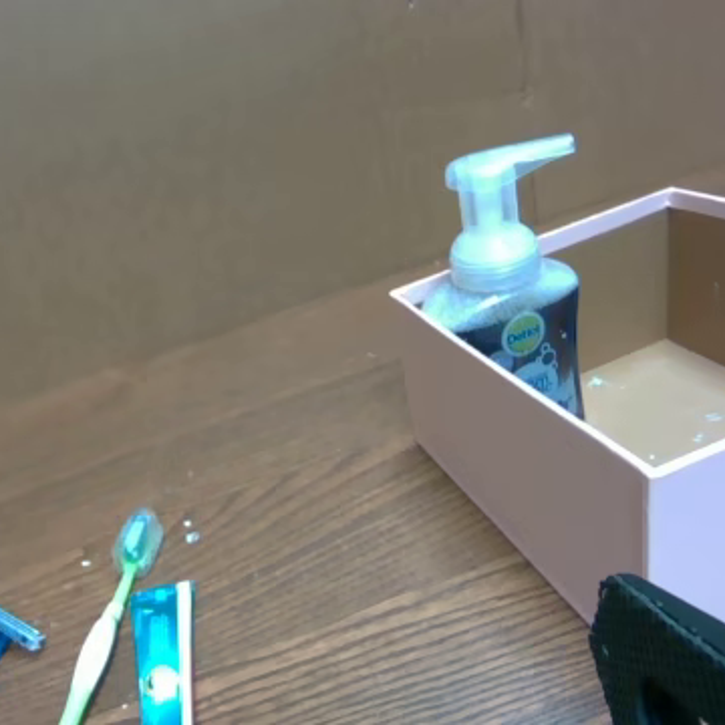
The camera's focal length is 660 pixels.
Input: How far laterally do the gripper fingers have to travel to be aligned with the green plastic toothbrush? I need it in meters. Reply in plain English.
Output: Approximately 0.081 m to the left.
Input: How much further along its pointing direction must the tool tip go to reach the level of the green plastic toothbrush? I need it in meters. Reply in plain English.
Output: Roughly 0.215 m ahead of the tips.
